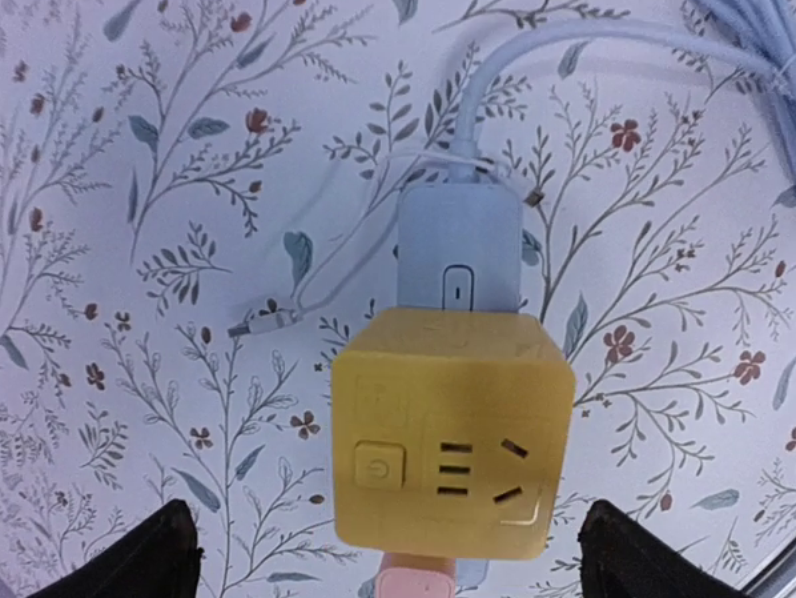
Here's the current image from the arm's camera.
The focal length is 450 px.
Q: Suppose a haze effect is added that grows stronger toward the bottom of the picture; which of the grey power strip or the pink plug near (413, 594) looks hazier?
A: the pink plug
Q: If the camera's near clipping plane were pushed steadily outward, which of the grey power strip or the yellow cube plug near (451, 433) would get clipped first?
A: the yellow cube plug
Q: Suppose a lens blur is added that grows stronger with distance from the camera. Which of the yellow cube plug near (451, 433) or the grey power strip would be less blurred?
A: the yellow cube plug
